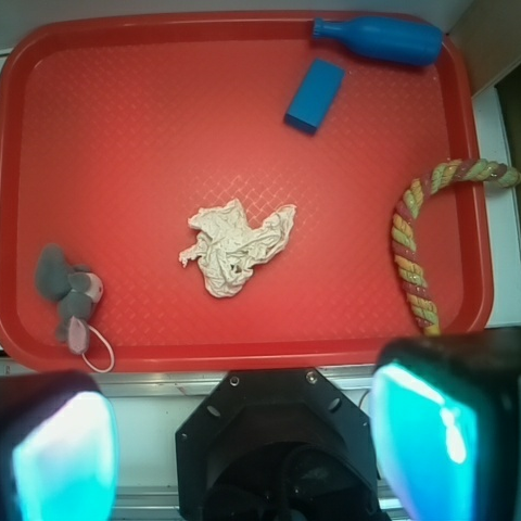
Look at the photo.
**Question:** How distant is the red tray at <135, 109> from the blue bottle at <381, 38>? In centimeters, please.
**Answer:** Best guess: 21.9cm.

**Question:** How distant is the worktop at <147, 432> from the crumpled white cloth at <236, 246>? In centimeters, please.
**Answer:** Best guess: 16.7cm.

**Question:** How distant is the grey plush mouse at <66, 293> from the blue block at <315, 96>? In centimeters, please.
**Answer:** Best guess: 26.1cm.

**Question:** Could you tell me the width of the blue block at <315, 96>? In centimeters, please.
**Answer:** Maybe 3.0cm.

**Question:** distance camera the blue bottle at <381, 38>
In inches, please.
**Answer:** About 11.4in from the camera.

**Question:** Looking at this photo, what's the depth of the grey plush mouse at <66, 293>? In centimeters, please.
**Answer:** Somewhere near 27.9cm.

